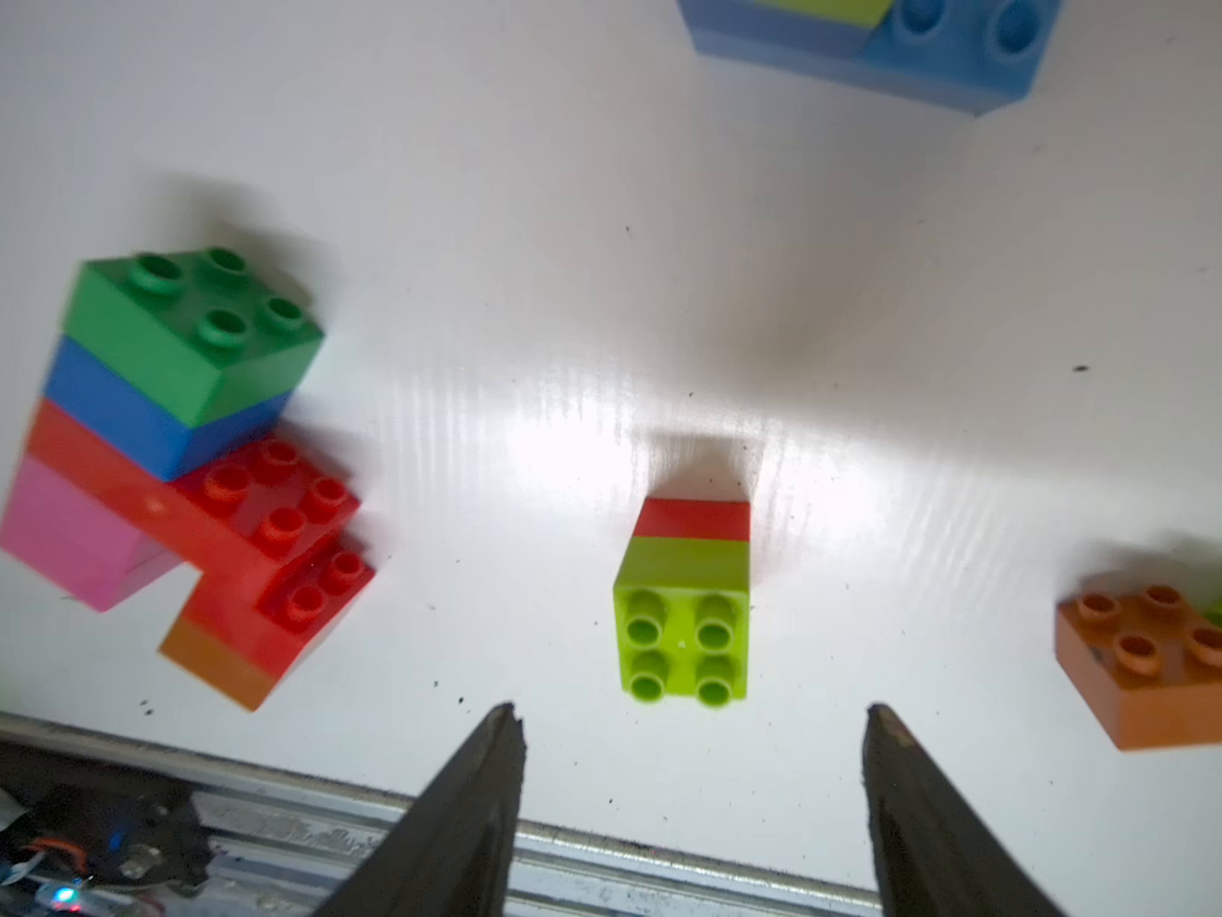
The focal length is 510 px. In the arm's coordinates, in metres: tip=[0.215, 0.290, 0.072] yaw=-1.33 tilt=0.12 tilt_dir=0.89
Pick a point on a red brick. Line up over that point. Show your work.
Red brick: pixel (692, 517)
Where the gripper would land: (700, 639)
Offset right in the picture ~ -0.005 m
Offset up in the picture ~ 0.015 m
Picture right, in the arm's axes = (cos(yaw), sin(yaw)) = (cos(-1.33), sin(-1.33)) = (0.238, -0.971)
Picture up, in the arm's axes = (-sin(yaw), cos(yaw)) = (0.971, 0.238)
Move = offset right * picture right + offset up * picture up = -0.005 * (0.238, -0.971) + 0.015 * (0.971, 0.238) = (0.013, 0.008) m
Target = tip + move = (0.215, 0.290) + (0.013, 0.008) = (0.228, 0.298) m
Distance to move = sqrt(0.013**2 + 0.008**2) = 0.015 m
Lined up already (within 0.02 m)? 0.015 < 0.02, so yes
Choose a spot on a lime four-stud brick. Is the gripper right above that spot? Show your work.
Lime four-stud brick: pixel (683, 626)
Where the gripper would land: (700, 639)
Offset right in the picture ~ -0.005 m
Offset up in the picture ~ 0.001 m
Picture right, in the arm's axes = (cos(yaw), sin(yaw)) = (cos(-1.33), sin(-1.33)) = (0.238, -0.971)
Picture up, in the arm's axes = (-sin(yaw), cos(yaw)) = (0.971, 0.238)
Move = offset right * picture right + offset up * picture up = -0.005 * (0.238, -0.971) + 0.001 * (0.971, 0.238) = (0.000, 0.005) m
Target = tip + move = (0.215, 0.290) + (0.000, 0.005) = (0.215, 0.295) m
Distance to move = sqrt(0.000**2 + 0.005**2) = 0.005 m
Lined up (within 0.02 m)? 0.005 < 0.02, so yes
